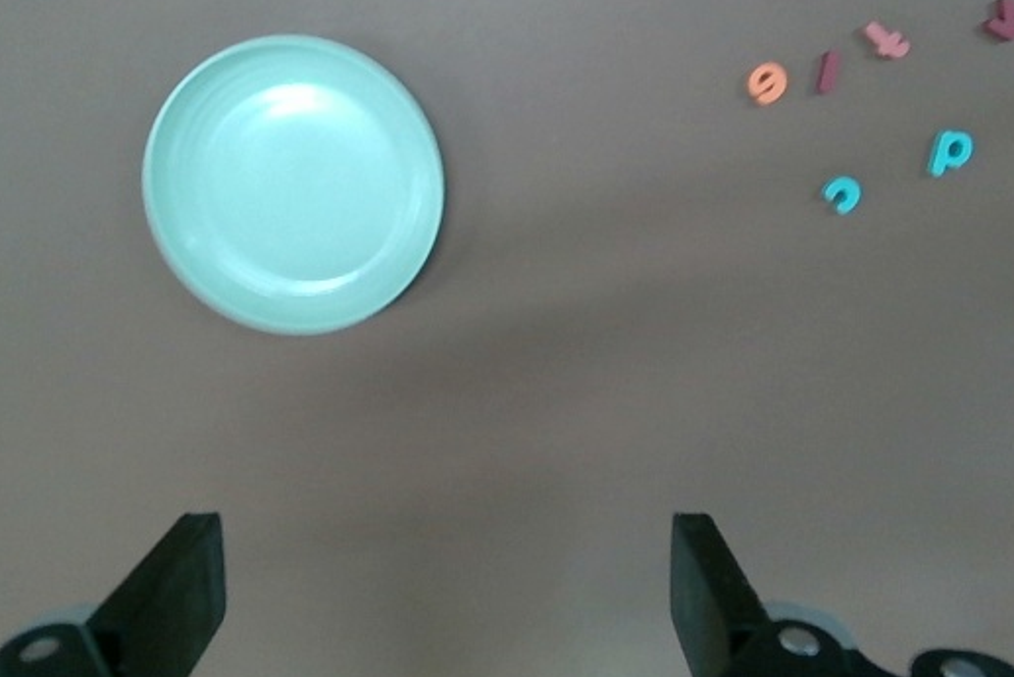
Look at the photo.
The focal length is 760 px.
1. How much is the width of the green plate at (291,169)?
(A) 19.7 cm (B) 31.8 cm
A
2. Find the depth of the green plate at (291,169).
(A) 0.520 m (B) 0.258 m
A
